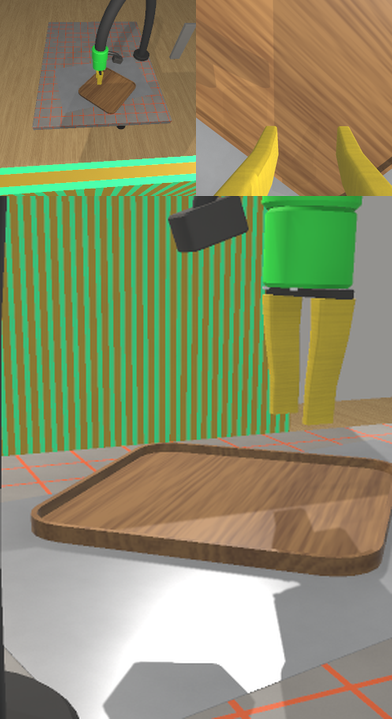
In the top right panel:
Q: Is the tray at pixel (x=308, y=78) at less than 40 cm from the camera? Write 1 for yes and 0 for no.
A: 1
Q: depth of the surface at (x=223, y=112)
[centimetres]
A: Around 18.5 cm
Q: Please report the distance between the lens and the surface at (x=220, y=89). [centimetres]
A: Around 17.8 cm
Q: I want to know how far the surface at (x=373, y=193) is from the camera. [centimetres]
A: Around 7.4 cm
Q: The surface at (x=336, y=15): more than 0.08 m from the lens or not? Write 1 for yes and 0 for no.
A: 1
